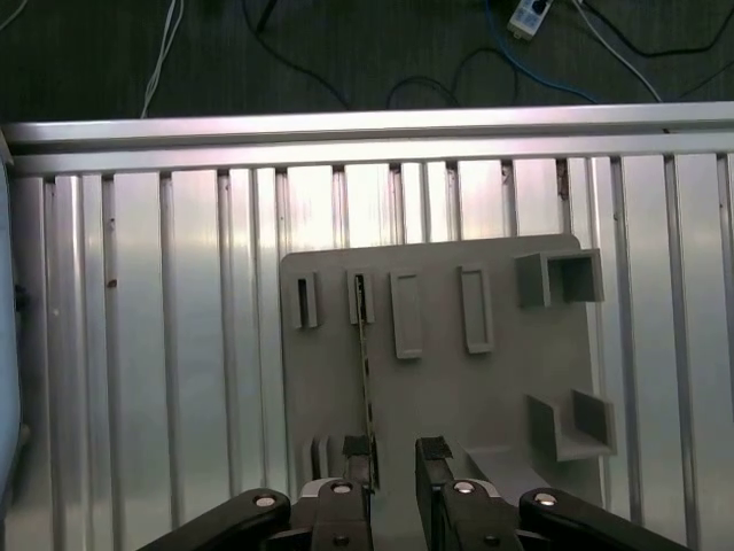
<question>Determine whether the grey tray near [459, 402] is positioned at a distance of less than 200 mm from the camera.
[A] No
[B] Yes</question>
<answer>A</answer>
<question>Determine whether the spot at [123, 95] is positioned at a distance of less than 500 mm from the camera.
[A] No
[B] Yes</question>
<answer>A</answer>
<question>Determine whether the spot at [52, 355] is positioned at a distance of less than 100 mm from the camera.
[A] No
[B] Yes</question>
<answer>A</answer>
<question>Determine whether the spot at [615, 172] is positioned at a distance of less than 200 mm from the camera.
[A] Yes
[B] No</question>
<answer>B</answer>
<question>Determine whether the spot at [131, 482] is positioned at a distance of less than 100 mm from the camera.
[A] Yes
[B] No</question>
<answer>B</answer>
